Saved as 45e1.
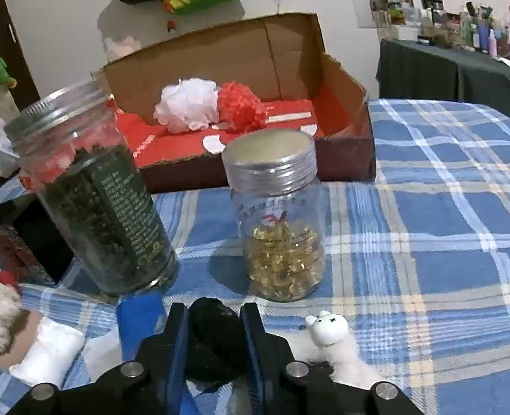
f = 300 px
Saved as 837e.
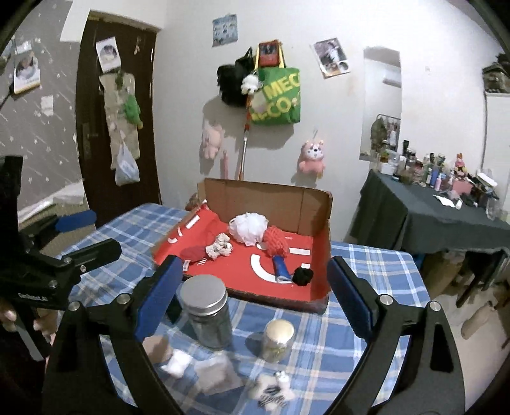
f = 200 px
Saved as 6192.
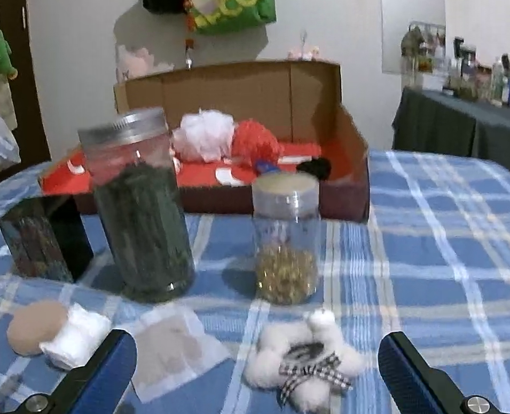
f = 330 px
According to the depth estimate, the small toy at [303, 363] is 15 centimetres from the camera.
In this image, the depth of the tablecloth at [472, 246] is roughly 25 centimetres.
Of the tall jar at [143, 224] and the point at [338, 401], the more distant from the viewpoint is the tall jar at [143, 224].
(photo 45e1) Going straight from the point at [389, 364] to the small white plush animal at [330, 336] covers 3 centimetres.
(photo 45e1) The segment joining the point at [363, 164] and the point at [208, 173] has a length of 12 centimetres.
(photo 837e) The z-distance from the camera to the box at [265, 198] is 53 centimetres.
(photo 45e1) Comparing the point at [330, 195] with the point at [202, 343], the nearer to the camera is the point at [202, 343].
